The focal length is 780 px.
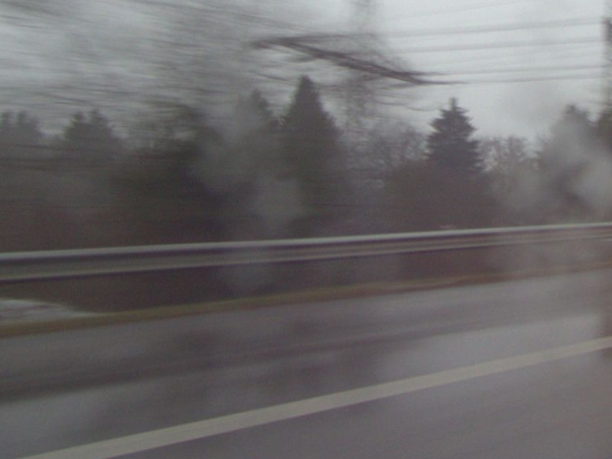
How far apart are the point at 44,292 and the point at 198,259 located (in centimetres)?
459

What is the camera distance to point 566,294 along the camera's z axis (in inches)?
402

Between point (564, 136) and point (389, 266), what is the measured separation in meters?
62.5

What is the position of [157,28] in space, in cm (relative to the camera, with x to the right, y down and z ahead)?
(-347, -461, 1902)

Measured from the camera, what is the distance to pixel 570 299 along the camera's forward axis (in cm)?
969

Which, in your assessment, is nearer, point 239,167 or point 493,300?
point 493,300

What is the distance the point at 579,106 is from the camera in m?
73.2

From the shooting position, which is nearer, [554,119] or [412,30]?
[412,30]

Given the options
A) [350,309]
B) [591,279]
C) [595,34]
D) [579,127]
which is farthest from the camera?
[579,127]

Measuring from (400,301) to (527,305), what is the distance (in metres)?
1.58

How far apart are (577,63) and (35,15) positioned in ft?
109

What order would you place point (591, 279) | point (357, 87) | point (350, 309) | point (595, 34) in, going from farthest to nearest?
point (595, 34), point (357, 87), point (591, 279), point (350, 309)

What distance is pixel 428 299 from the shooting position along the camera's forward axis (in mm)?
9915

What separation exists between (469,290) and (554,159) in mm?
67278

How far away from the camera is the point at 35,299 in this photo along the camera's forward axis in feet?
40.0

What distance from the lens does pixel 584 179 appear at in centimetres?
7098

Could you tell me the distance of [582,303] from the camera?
9.32 metres

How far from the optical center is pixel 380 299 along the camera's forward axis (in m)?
10.0

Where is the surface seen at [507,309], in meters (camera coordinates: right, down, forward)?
(2.42, 0.92, 9.13)

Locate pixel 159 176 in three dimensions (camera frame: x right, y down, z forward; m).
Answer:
(-3.24, -1.17, 18.28)

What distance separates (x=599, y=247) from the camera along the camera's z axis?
1899cm

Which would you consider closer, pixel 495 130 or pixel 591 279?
pixel 591 279

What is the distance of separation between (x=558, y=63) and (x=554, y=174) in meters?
32.8
